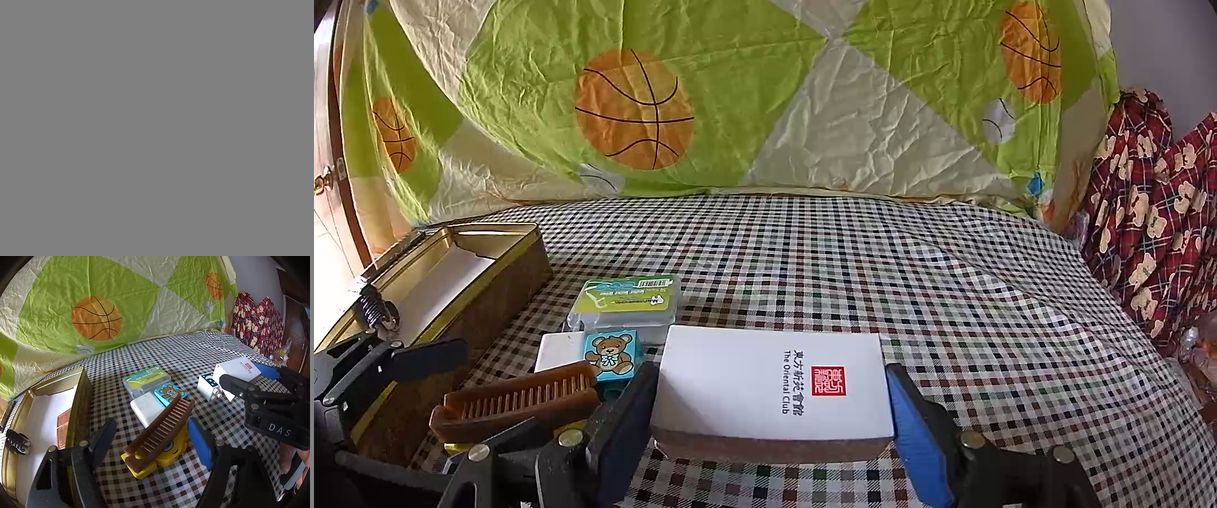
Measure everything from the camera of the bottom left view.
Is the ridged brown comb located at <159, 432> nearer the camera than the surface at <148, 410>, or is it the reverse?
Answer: the ridged brown comb located at <159, 432>
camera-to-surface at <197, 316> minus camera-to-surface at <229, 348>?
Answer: around 6.1 cm
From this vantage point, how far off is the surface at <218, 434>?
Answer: around 13.6 cm
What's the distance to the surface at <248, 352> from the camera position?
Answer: around 34.0 cm
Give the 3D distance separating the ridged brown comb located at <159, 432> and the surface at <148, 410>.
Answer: around 5.1 cm
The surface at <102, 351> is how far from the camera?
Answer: around 37.5 cm
